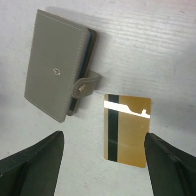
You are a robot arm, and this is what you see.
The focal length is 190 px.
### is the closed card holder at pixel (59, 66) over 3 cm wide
yes

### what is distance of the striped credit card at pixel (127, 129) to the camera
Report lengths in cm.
Depth: 21.4 cm.

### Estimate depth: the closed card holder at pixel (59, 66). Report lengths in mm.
About 197 mm from the camera.

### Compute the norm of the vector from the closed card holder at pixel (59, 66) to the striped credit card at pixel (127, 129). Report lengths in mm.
Looks like 103 mm.

